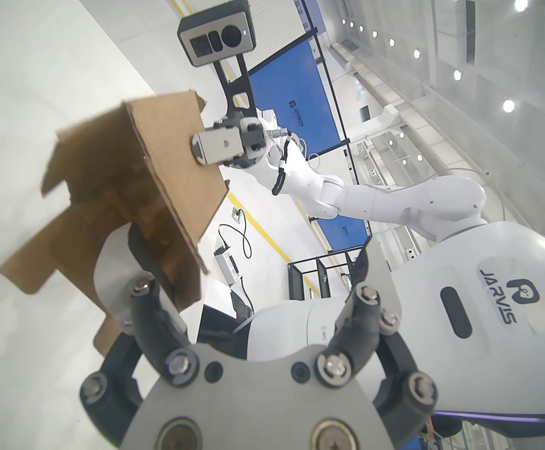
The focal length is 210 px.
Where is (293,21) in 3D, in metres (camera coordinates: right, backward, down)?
(0.356, -2.051, -2.213)

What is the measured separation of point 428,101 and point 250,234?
5251 millimetres

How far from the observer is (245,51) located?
0.18m

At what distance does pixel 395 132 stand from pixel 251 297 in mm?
5563

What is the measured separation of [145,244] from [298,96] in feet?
9.94

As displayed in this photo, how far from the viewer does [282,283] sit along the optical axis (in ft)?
7.64

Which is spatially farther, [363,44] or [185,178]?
[363,44]

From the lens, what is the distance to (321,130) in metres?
2.84

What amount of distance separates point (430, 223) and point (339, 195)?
199 mm

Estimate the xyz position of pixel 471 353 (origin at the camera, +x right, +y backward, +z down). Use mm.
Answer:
(262, -228, 155)

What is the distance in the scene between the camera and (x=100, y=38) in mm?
385

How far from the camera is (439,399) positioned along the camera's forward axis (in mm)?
252

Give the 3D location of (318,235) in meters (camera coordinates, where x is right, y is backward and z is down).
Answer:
(1.249, -4.401, 0.146)

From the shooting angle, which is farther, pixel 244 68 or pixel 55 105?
pixel 55 105

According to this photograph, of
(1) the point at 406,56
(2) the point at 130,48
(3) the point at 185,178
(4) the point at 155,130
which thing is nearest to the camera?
(4) the point at 155,130

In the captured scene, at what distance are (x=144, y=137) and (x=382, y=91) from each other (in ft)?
22.13

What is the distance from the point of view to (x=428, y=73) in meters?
3.98

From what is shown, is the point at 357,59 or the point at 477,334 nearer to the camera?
the point at 477,334

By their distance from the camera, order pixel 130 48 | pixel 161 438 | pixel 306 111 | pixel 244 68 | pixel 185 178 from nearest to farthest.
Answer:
pixel 161 438, pixel 185 178, pixel 244 68, pixel 130 48, pixel 306 111

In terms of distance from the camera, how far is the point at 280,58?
228.8 centimetres

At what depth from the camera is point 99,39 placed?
0.38m

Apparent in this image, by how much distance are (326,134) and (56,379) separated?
129.73 inches

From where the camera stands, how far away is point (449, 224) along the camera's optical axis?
38.6 cm
